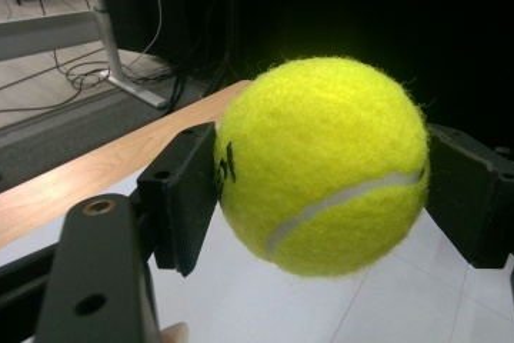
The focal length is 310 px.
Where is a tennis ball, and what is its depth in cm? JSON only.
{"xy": [321, 149], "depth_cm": 7.7}
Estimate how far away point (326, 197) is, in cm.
7.8
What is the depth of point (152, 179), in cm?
7.4
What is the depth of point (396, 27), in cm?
103.6
